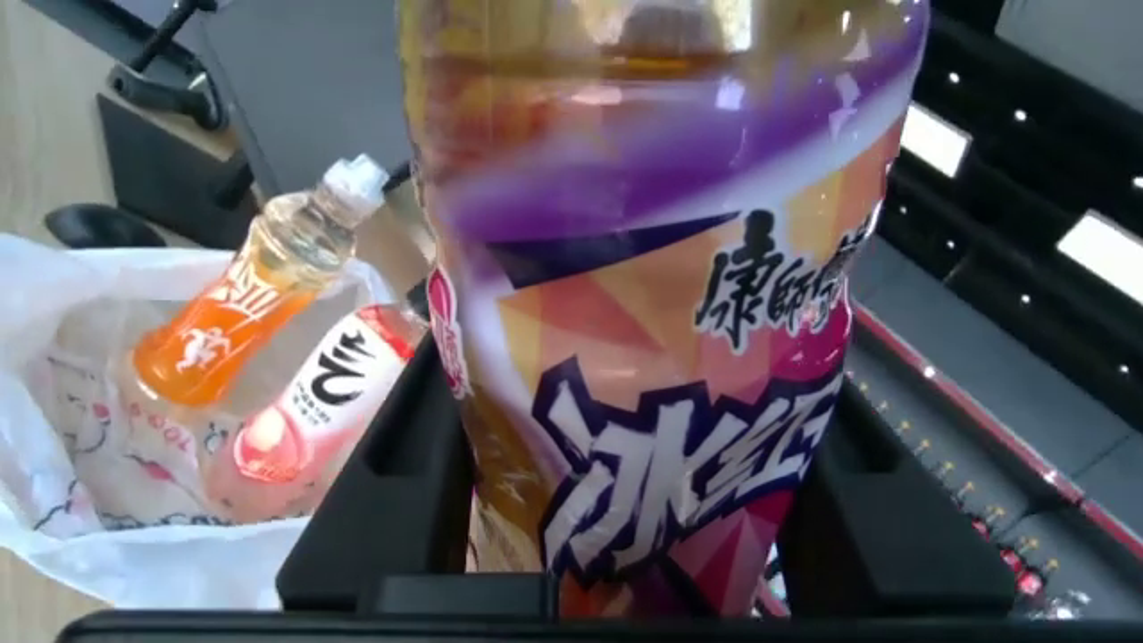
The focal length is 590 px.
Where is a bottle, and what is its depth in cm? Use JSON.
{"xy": [272, 463], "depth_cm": 37.3}
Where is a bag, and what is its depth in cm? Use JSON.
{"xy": [84, 534], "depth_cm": 29.8}
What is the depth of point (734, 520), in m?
0.082
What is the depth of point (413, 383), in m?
0.096
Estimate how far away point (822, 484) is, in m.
0.080
